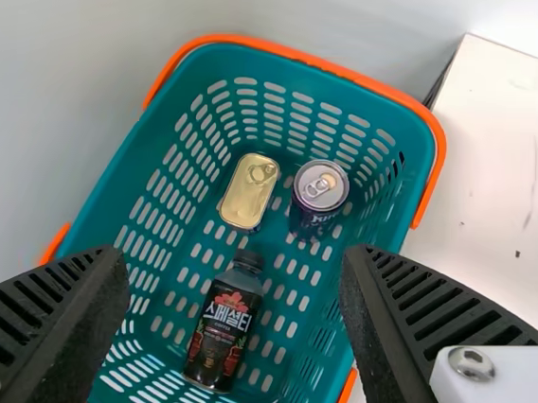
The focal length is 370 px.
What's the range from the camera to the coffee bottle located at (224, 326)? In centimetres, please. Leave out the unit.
41.6
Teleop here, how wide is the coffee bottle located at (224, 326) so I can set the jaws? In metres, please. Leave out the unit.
0.055
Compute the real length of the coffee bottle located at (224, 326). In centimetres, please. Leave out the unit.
16.0
